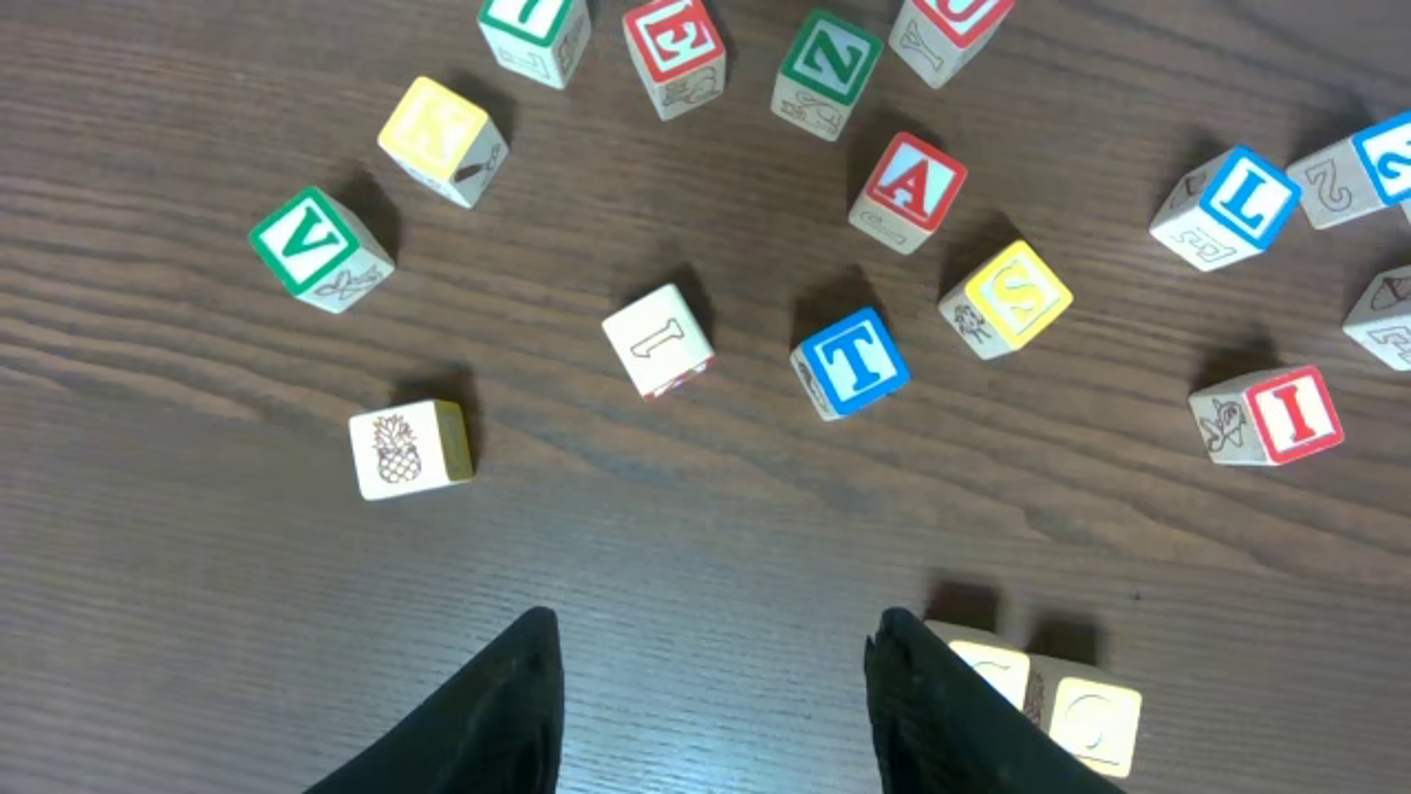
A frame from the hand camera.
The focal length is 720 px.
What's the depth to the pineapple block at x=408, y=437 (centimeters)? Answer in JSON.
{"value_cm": 24.7}

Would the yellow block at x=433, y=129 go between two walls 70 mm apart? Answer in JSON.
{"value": true}

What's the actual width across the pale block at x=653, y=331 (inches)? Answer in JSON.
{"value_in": 1.1}

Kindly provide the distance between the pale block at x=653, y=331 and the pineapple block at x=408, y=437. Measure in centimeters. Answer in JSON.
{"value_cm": 9.2}

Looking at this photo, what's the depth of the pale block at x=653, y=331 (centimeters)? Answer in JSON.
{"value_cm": 25.2}

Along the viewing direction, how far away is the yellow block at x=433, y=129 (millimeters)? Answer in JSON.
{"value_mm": 256}

